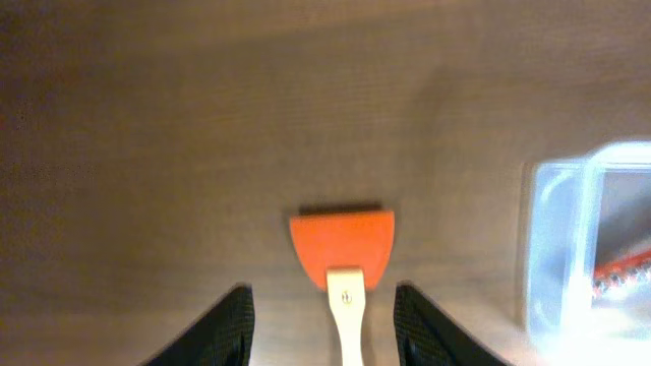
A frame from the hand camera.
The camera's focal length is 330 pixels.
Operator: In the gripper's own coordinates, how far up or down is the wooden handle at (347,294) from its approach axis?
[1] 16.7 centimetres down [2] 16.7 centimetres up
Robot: 1
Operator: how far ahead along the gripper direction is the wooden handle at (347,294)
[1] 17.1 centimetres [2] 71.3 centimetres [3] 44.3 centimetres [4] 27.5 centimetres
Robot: 1
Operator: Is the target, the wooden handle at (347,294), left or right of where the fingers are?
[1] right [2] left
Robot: 1
